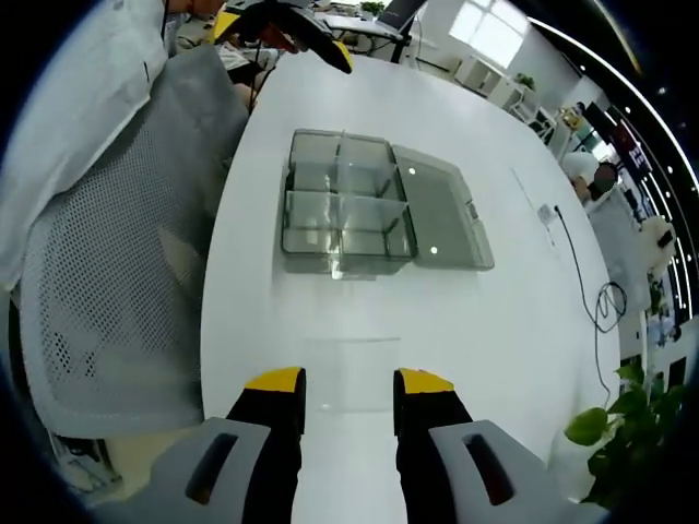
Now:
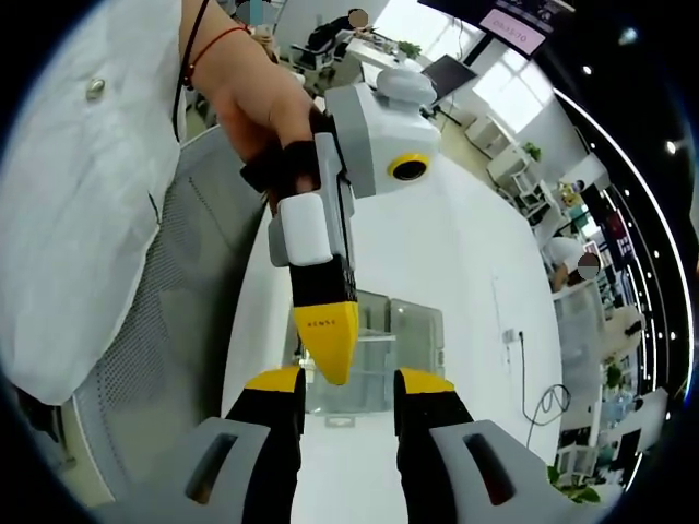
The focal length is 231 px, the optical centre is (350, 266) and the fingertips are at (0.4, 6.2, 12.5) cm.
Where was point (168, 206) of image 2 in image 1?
[158, 97]
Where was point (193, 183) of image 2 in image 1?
[180, 86]
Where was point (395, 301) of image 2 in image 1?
[403, 158]
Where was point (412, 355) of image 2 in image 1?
[435, 209]
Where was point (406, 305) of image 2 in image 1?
[417, 165]
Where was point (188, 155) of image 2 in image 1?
[177, 61]
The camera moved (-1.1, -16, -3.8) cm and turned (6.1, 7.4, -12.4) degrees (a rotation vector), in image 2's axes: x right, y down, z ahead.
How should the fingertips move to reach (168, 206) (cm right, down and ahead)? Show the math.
Match in image 1: (158, 97)
Lens distortion: too large to triangulate
Depth by eye: about 16.7 cm
Right of the camera: about -17.6 cm
Down from the camera: about -5.8 cm
Offset = (right, down, depth) - fingertips = (-17.6, -5.8, 16.7) - (0.4, 6.2, 12.5) = (-18.0, -12.0, 4.2) cm
Between the fingers? no
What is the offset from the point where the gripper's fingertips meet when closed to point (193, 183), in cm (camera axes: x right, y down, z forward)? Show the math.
Match in image 1: (180, 86)
Lens distortion: too large to triangulate
Depth by eye: about 19.6 cm
Right of the camera: about -16.9 cm
Down from the camera: about -8.9 cm
Offset = (right, down, depth) - fingertips = (-16.9, -8.9, 19.6) - (0.4, 6.2, 12.5) = (-17.3, -15.1, 7.1) cm
Between the fingers? no
